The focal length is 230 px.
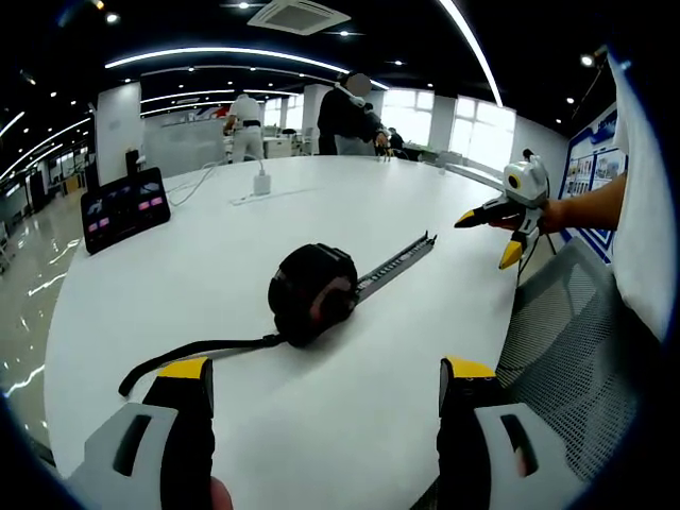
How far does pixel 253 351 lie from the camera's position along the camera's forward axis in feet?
0.631

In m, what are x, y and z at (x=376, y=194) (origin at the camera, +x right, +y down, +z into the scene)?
(0.130, -0.197, 0.668)

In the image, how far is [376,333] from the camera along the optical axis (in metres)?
0.230

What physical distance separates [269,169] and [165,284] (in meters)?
0.739

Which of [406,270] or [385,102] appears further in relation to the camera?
[385,102]

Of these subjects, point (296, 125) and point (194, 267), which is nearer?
point (194, 267)

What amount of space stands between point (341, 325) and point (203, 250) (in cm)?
25.9

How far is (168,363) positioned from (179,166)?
3.547 ft

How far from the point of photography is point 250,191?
0.590 m

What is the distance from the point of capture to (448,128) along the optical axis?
4426mm

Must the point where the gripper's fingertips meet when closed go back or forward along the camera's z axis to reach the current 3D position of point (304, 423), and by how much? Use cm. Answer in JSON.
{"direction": "forward", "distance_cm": 2.6}

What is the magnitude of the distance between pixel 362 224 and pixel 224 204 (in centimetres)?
34.1

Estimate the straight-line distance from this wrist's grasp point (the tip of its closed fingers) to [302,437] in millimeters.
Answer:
86

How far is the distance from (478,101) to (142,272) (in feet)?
20.944

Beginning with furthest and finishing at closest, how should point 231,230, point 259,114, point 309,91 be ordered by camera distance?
point 309,91 → point 259,114 → point 231,230

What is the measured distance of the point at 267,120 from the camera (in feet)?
19.368

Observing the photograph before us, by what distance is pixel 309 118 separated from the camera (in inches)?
220.02

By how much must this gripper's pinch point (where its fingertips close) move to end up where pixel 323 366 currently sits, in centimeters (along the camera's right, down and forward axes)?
(-1.4, 4.0, 7.4)

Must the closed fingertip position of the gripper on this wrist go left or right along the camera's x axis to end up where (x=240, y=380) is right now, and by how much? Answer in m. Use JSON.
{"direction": "left", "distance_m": 0.086}

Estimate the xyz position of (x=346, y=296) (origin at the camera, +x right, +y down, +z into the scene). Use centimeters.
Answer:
(1.2, 3.7, 21.4)

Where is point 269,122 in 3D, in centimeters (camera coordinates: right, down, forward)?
(-205.0, -427.1, 592.2)

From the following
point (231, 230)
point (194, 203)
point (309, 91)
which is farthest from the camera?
point (309, 91)

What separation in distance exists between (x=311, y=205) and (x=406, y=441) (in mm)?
496

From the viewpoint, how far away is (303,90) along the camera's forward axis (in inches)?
211.08

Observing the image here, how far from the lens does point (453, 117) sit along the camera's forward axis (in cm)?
422.3

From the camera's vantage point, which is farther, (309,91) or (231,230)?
(309,91)

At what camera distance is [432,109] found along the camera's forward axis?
449.6cm
